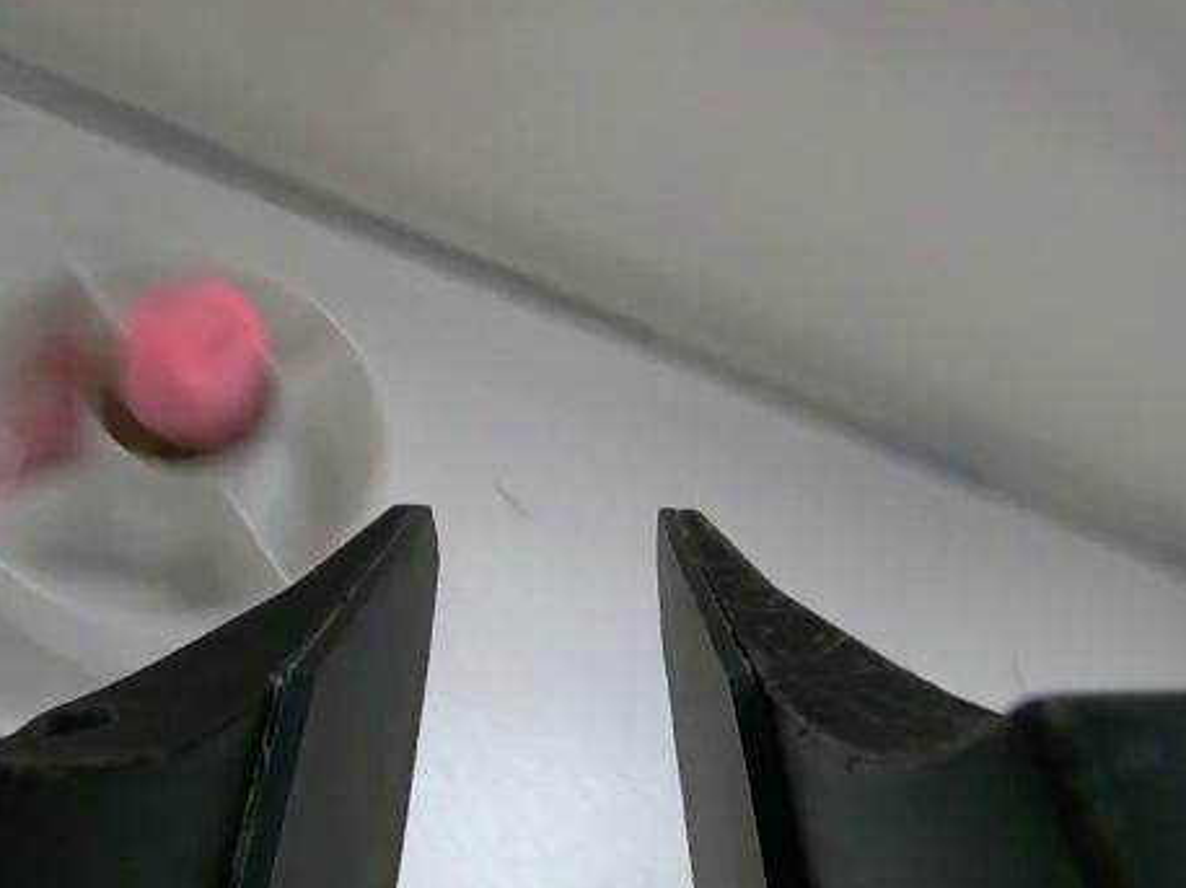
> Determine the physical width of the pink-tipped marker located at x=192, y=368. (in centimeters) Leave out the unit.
4.5
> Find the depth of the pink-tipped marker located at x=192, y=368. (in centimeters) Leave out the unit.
30.5
